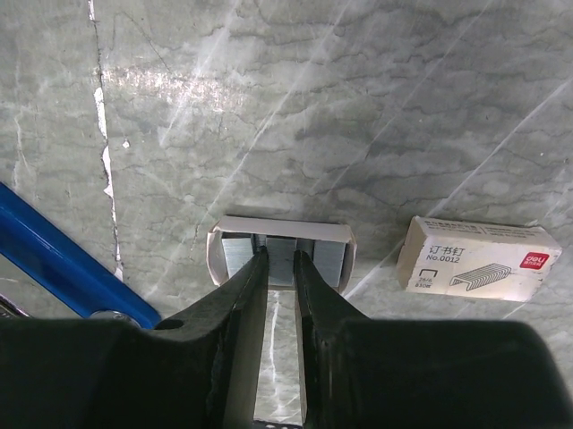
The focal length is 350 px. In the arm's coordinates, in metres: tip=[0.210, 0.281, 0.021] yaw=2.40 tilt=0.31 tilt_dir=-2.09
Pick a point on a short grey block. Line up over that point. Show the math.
Short grey block: at (329, 252)
Going straight down, the gripper lands at: (280, 256)
Offset right in the image ≈ 0.021 m
Offset up in the image ≈ 0.003 m
Image right, in the arm's axes = (cos(yaw), sin(yaw)) = (cos(2.40), sin(2.40)) = (-0.737, 0.675)
Image up, in the arm's axes = (-sin(yaw), cos(yaw)) = (-0.675, -0.737)
Move = offset right * image right + offset up * image up = 0.021 * (-0.737, 0.675) + 0.003 * (-0.675, -0.737) = (-0.018, 0.012) m
Target = tip + move = (0.210, 0.281) + (-0.018, 0.012) = (0.192, 0.293) m
Length of the move = sqrt((-0.018)^2 + 0.012^2) = 0.022 m
Lined up before moving (within 0.02 m)? 0.022 >= 0.02, so no
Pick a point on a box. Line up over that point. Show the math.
Box: at (448, 256)
Going straight down, the gripper lands at: (280, 256)
Offset right in the image ≈ 0.067 m
Offset up in the image ≈ 0.007 m
Image right, in the arm's axes = (cos(yaw), sin(yaw)) = (cos(2.40), sin(2.40)) = (-0.737, 0.675)
Image up, in the arm's axes = (-sin(yaw), cos(yaw)) = (-0.675, -0.737)
Move = offset right * image right + offset up * image up = 0.067 * (-0.737, 0.675) + 0.007 * (-0.675, -0.737) = (-0.054, 0.040) m
Target = tip + move = (0.210, 0.281) + (-0.054, 0.040) = (0.156, 0.321) m
Length of the move = sqrt((-0.054)^2 + 0.040^2) = 0.067 m
Lined up before moving (within 0.02 m)? 0.067 >= 0.02, so no
